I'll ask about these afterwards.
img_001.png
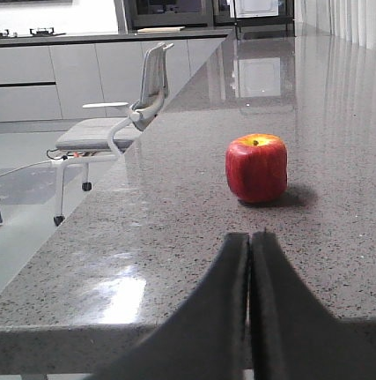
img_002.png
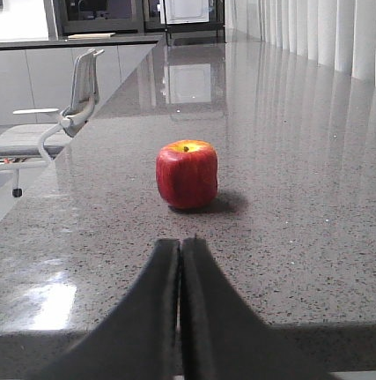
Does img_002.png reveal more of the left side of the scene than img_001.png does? No.
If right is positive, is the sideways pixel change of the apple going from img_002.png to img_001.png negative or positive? Positive.
